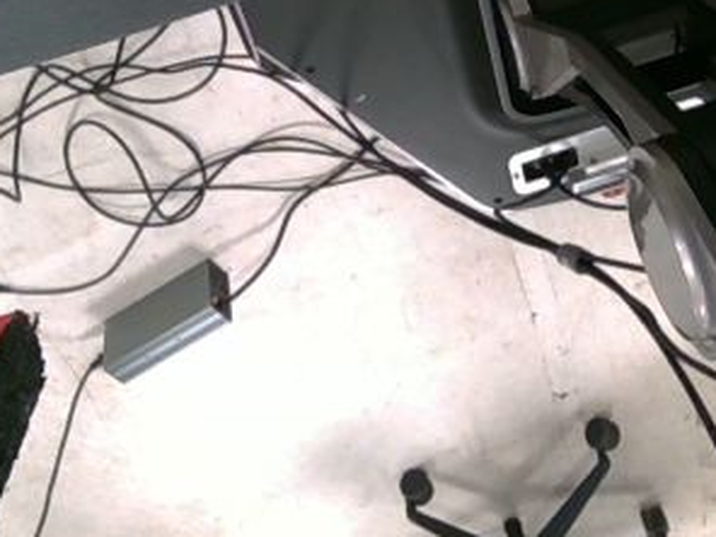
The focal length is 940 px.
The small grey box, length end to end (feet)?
0.7ft.

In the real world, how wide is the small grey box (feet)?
I'd put it at 0.3ft.

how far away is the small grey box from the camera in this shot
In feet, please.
Roughly 4.6ft.

